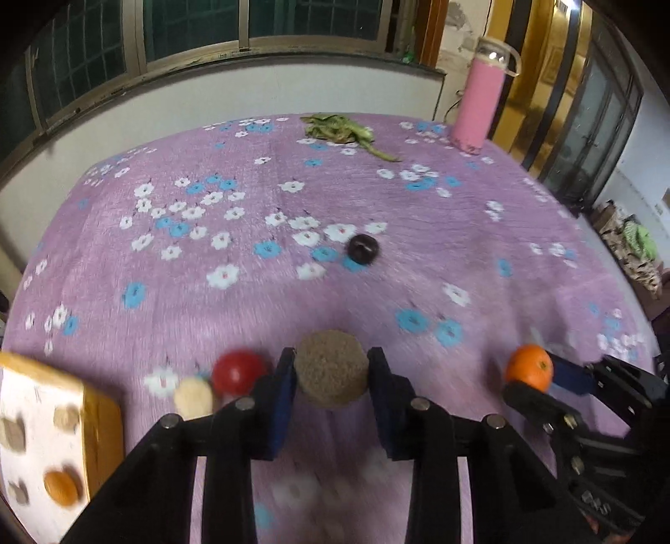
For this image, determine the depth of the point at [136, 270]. Close to 18.2 centimetres.
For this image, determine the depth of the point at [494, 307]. Close to 18.7 centimetres.
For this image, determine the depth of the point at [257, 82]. Close to 74.9 centimetres.
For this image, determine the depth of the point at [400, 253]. Close to 21.1 centimetres.
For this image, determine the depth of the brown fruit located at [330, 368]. Close to 10.3 centimetres.
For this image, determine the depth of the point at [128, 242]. Close to 20.0 centimetres.
